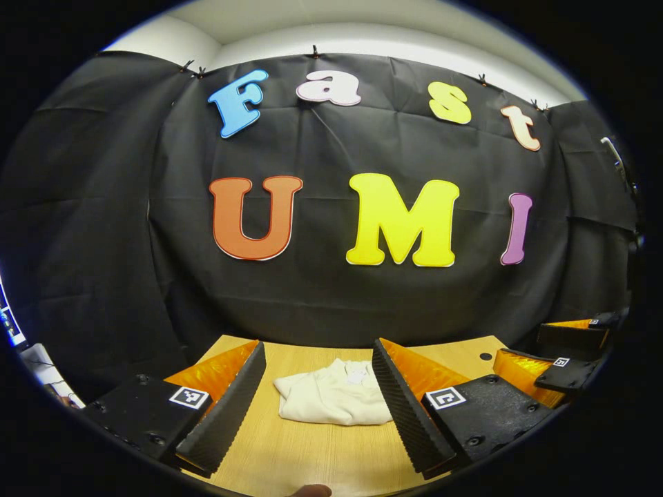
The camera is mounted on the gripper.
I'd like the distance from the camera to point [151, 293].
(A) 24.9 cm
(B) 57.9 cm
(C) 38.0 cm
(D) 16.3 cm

(B) 57.9 cm

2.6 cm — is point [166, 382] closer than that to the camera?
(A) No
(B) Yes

(A) No

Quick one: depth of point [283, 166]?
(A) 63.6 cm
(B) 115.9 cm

(A) 63.6 cm

